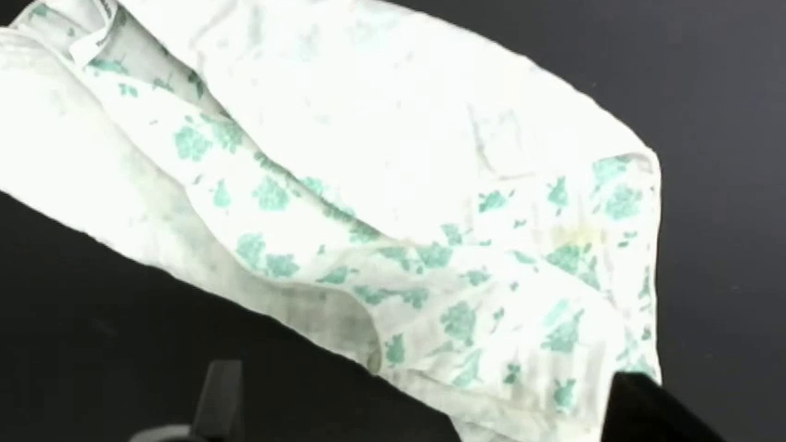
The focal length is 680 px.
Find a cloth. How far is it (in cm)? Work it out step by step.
Position in the image: (302, 145)
Endpoints: (250, 308), (436, 19)
Size in the image = √((436 - 250)² + (308 - 19)²) = 344 px
Physical size ≈ 13.0 cm
Depth = focal length × physical size / size in the image = 680 × 13.0 / 344 = 25.7 cm
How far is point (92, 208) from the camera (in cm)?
27.9
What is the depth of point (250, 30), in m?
0.25
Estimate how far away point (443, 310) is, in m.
0.24
